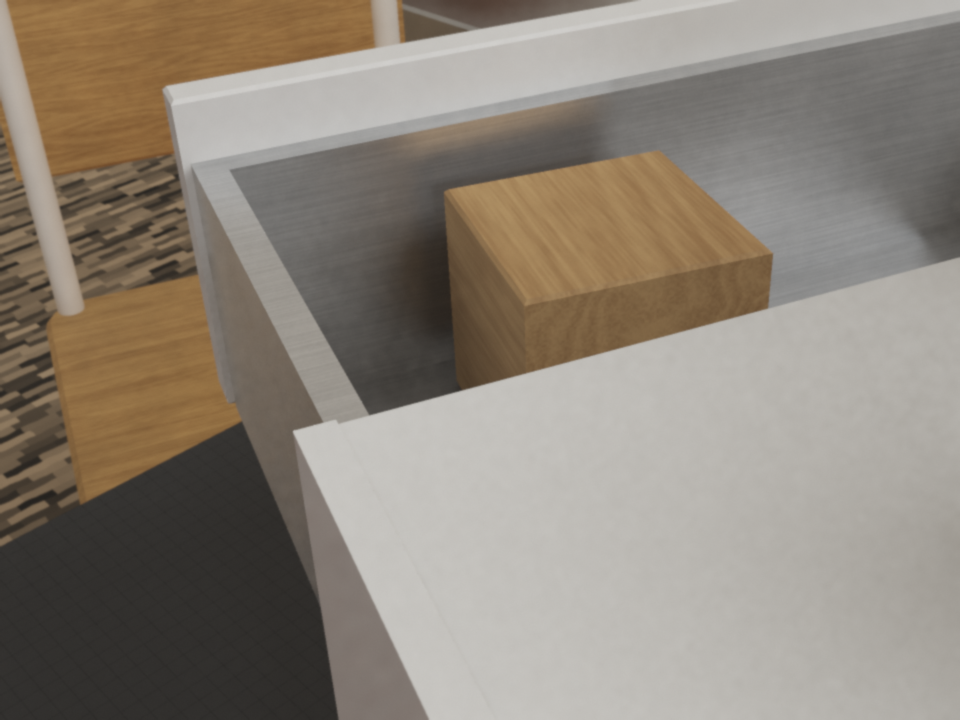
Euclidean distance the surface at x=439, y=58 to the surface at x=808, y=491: 8 in
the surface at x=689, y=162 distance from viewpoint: 14 in
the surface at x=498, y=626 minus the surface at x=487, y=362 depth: -7 in
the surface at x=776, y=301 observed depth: 15 in
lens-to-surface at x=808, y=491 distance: 6 in
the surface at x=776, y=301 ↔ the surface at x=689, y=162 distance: 2 in
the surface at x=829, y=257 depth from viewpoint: 16 in
